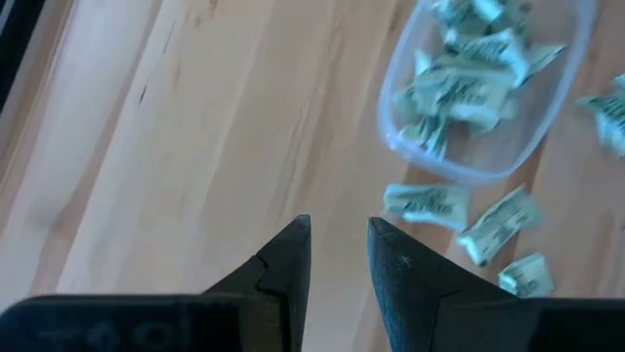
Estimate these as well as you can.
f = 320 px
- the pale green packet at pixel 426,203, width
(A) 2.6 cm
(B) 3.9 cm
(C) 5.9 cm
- A
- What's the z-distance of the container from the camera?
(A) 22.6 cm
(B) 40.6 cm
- A
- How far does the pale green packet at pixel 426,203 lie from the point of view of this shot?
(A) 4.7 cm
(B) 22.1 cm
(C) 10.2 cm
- B
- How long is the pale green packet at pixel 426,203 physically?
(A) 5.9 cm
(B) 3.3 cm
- A
